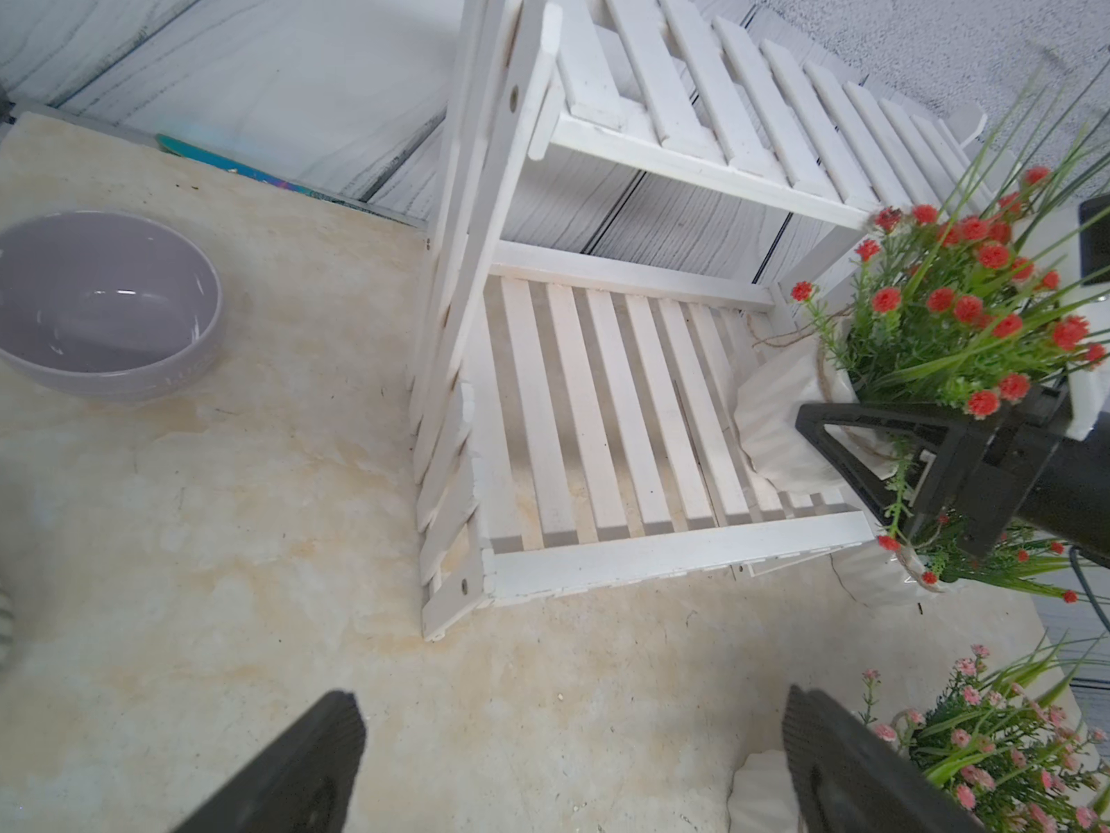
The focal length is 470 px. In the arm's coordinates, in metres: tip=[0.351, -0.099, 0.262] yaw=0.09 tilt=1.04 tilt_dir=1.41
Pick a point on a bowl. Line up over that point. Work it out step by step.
Bowl: at (90, 296)
Going straight down, the gripper lands at: (406, 714)
Offset right in the picture ≈ -0.236 m
Offset up in the picture ≈ 0.219 m
Picture right, in the arm's axes = (cos(yaw), sin(yaw)) = (cos(0.09), sin(0.09)) = (0.996, 0.090)
Picture up, in the arm's axes = (-sin(yaw), cos(yaw)) = (-0.090, 0.996)
Move = offset right × picture right + offset up × picture up = -0.236 × (0.996, 0.090) + 0.219 × (-0.090, 0.996) = (-0.255, 0.197) m
New position = tip + move = (0.351, -0.099) + (-0.255, 0.197) = (0.096, 0.098) m
Distance to move = √((-0.255)² + 0.197²) = 0.322 m
Already lined up (within 0.02 m)? 0.322 ≥ 0.02, so no
